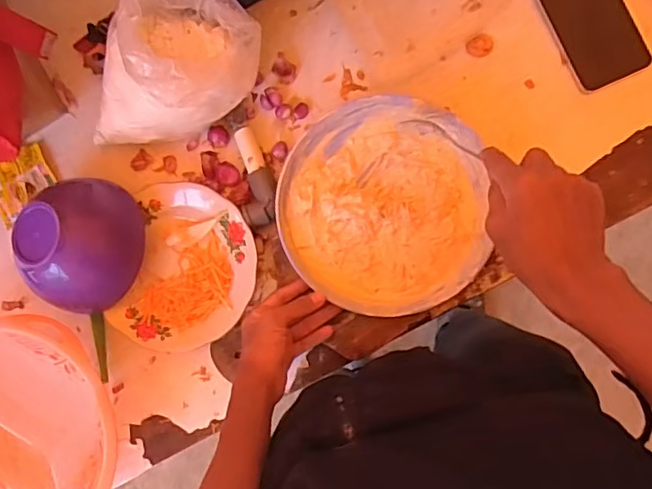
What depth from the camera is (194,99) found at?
1.812ft

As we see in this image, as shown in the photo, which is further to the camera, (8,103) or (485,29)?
(485,29)

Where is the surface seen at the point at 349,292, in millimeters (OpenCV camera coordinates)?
(25, 51, 596)

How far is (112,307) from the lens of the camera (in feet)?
1.981

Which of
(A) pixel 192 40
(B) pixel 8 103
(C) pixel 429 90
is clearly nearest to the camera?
(B) pixel 8 103

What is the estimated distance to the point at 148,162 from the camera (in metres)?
0.641

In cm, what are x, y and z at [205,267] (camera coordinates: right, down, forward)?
(-13.4, 2.6, 61.5)

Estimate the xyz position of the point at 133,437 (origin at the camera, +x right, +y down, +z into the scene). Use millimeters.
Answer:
(-218, 219, 610)

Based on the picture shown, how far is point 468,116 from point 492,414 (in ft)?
1.155

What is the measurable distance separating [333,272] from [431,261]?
0.102 m

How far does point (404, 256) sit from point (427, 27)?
0.848ft

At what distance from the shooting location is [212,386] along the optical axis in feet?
2.015

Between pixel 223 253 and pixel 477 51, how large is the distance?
1.159ft

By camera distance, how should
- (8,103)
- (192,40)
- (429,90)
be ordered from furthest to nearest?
(429,90) > (192,40) > (8,103)

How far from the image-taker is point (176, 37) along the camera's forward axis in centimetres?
58.0

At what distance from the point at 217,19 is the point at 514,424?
439mm

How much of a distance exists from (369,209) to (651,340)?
284mm

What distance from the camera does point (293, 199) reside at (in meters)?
0.602

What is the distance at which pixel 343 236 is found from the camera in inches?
23.48

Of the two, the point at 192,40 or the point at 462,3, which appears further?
the point at 462,3

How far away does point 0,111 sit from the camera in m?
0.519

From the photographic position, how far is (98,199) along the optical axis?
575mm

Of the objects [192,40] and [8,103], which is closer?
[8,103]
